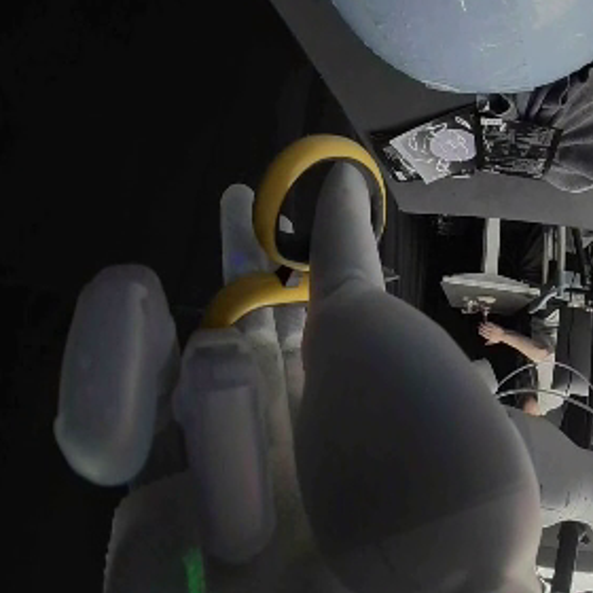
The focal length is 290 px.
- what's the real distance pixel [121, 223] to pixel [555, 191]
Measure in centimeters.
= 83
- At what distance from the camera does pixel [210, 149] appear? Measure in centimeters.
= 61
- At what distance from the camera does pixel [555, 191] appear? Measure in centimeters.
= 40
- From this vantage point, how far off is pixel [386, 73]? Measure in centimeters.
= 32
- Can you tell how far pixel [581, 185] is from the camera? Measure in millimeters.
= 312
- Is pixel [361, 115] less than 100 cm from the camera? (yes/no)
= Yes
